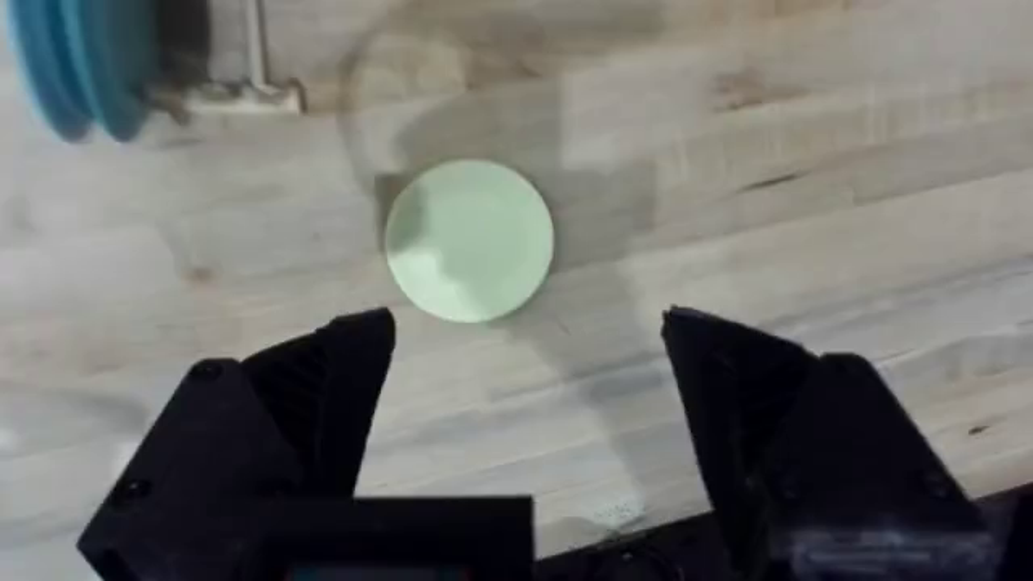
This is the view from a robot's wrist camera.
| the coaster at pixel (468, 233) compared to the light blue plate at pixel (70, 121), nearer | The light blue plate. |
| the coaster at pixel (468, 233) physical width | 114 millimetres. |
